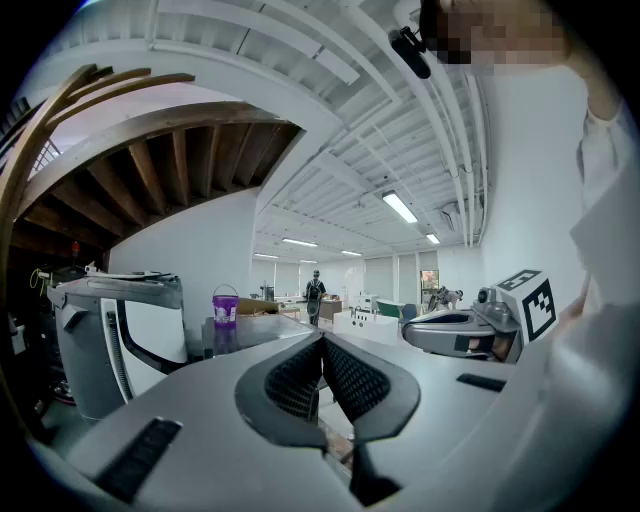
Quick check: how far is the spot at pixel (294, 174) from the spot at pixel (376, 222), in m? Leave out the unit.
2.503
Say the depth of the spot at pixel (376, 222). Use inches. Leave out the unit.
139.0
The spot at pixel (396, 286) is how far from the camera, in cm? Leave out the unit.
528.2
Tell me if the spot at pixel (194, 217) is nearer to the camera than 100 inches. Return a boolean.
true
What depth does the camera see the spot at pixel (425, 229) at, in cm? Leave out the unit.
377.1
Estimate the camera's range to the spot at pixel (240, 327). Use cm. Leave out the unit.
79.1
